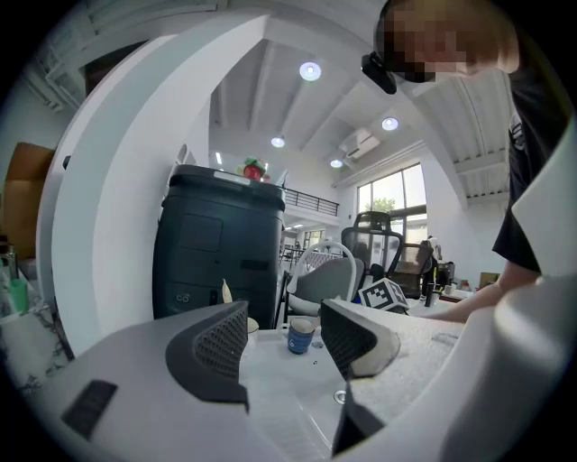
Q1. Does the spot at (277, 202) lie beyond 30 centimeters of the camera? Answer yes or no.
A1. Yes.

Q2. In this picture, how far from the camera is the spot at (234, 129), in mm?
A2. Approximately 4794 millimeters.

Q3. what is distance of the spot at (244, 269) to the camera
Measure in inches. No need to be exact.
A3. Approximately 20 inches.

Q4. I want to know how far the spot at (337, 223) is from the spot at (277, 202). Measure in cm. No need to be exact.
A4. Approximately 686 centimeters.

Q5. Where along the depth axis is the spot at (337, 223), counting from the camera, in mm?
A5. Approximately 6891 millimeters.

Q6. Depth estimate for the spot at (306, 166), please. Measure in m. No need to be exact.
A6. Approximately 6.10 meters.

